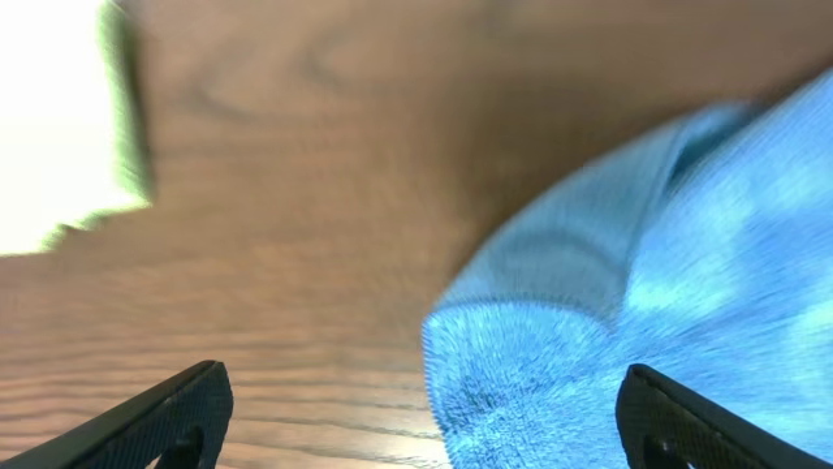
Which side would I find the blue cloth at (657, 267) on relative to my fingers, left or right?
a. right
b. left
a
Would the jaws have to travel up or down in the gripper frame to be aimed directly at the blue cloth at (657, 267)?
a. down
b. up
a
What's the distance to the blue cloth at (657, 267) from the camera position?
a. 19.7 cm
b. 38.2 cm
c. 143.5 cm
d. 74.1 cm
a
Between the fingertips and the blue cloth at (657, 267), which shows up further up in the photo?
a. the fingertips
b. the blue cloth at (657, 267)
b
